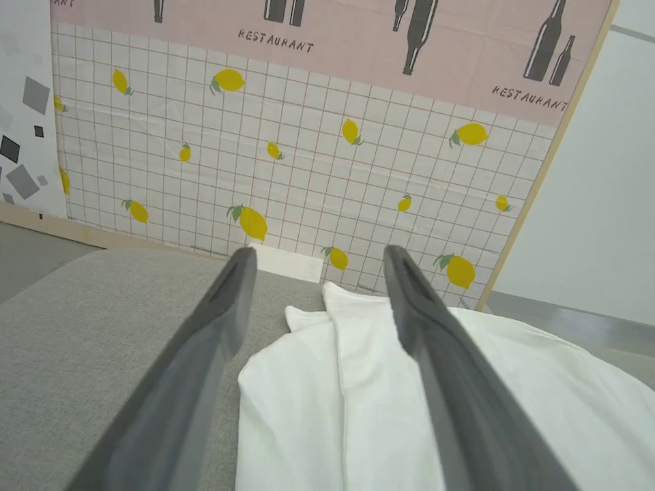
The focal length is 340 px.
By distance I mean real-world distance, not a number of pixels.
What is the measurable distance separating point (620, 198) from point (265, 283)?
1162 millimetres

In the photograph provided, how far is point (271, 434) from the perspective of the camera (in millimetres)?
235

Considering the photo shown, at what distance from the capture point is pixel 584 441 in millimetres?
290

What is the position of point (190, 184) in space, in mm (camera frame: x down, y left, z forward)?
(-173, 386, 913)

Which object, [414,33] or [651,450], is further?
[414,33]

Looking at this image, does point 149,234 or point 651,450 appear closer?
point 651,450

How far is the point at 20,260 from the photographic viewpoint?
89.1cm

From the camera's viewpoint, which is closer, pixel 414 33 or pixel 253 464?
pixel 253 464

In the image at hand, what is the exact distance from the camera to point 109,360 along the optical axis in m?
0.26

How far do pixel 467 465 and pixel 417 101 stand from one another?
83.8 centimetres

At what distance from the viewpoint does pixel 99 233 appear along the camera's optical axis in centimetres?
100.4

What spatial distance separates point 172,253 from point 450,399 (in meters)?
0.46

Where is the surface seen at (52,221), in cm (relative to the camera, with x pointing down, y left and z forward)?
(-7.7, 87.6, 99.7)

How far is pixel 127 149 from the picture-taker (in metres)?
0.88

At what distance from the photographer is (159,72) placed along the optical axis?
79.3 cm

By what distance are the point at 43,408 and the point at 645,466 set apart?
46.6 centimetres

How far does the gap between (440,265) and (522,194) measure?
271 mm

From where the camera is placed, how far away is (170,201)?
93.9 centimetres

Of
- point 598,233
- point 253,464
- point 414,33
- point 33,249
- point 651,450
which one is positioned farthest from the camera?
point 598,233

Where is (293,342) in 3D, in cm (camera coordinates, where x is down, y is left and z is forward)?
(9.2, 3.3, 32.2)

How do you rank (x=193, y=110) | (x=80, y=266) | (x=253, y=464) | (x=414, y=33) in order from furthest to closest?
(x=193, y=110) → (x=414, y=33) → (x=80, y=266) → (x=253, y=464)

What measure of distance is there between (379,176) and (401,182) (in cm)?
6.0

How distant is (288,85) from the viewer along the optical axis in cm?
79.0
